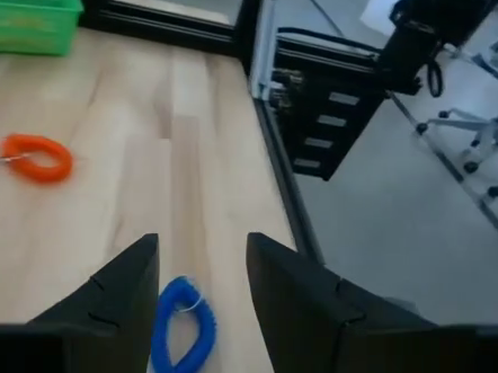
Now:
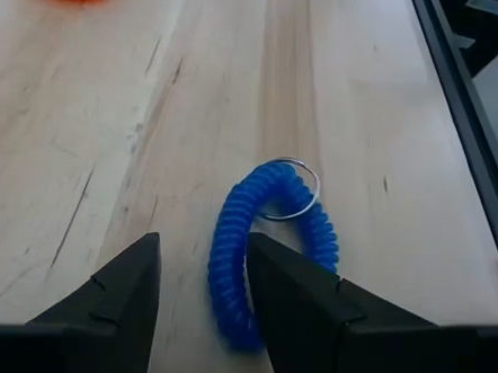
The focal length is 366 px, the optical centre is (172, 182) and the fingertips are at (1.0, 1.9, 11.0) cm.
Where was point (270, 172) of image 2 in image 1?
[179, 283]
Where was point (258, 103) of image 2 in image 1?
[169, 239]
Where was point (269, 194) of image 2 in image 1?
[177, 300]
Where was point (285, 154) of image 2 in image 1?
[188, 272]
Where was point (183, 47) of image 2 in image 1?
[121, 209]
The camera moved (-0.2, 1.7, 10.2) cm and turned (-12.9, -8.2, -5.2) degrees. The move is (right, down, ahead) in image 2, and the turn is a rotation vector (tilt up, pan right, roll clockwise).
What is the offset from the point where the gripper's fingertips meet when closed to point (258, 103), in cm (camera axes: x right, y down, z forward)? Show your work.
Same point in image 1: (169, 239)
Lens distortion: small
With the camera's turn undone = (169, 239) rotated by (12.9, 8.2, 5.2) degrees = (220, 158)
Shift in y = 158 − 103 = 55 px
Pixels from centre = 158 − 182 = -24 px
Depth = (focal length × move down − pixels from centre × move ahead) ÷ shift = (366 × 1.7 − (-24) × 10.2) ÷ 55 = (622.2 − (-244.8)) ÷ 55 = 867 ÷ 55 = 15.8 cm
Right of the camera = (x − centre x) × depth ÷ focal length = (258 − 172) × 15.8 ÷ 366 = 3.7 cm
Down from the camera = (y − centre y) × depth ÷ focal length = (103 − 182) × 15.8 ÷ 366 = -3.4 cm
Offset = (right, down, depth) − fingertips = (3.7, -3.4, 15.8) − (1.0, 1.9, 11.0) = (2.7, -5.3, 4.8) cm
Would the fingertips close on that exact spot? no
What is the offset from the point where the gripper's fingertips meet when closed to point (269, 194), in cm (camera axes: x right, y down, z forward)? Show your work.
Same point in image 1: (177, 300)
Lens distortion: small
With the camera's turn undone = (177, 300) rotated by (12.9, 8.2, 5.2) degrees = (222, 217)
Shift in x = 222 − 269 = -47 px
Pixels from centre = 222 − 172 = 50 px
Depth = (focal length × move right − pixels from centre × move ahead) ÷ shift = (366 × (-0.2) − 50 × 10.2) ÷ (-47) = (-73.2 − 510) ÷ (-47) = -583.2 ÷ (-47) = 12.4 cm
Right of the camera = (x − centre x) × depth ÷ focal length = (269 − 172) × 12.4 ÷ 366 = 3.3 cm
Down from the camera = (y − centre y) × depth ÷ focal length = (194 − 182) × 12.4 ÷ 366 = 0.4 cm
Offset = (right, down, depth) − fingertips = (3.3, 0.4, 12.4) − (1.0, 1.9, 11.0) = (2.3, -1.5, 1.4) cm
Would the fingertips close on that exact spot? no
